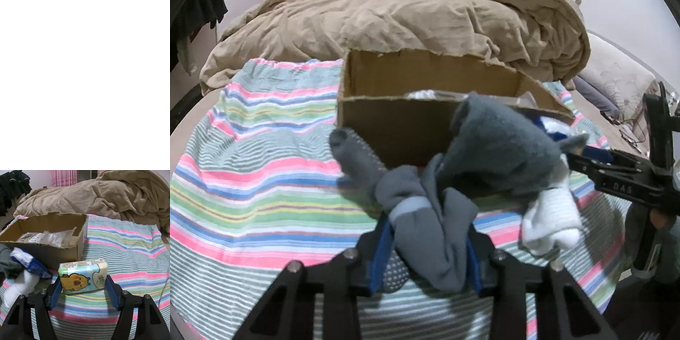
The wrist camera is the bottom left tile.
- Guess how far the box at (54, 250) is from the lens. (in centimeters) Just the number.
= 10.6
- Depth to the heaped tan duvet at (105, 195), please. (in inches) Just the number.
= 11.0
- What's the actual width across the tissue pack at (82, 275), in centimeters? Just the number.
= 6.2
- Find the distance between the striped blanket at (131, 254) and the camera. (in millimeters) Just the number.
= 178
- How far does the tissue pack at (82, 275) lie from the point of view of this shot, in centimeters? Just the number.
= 9.9
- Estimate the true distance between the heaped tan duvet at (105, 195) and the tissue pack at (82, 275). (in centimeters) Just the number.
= 35.4
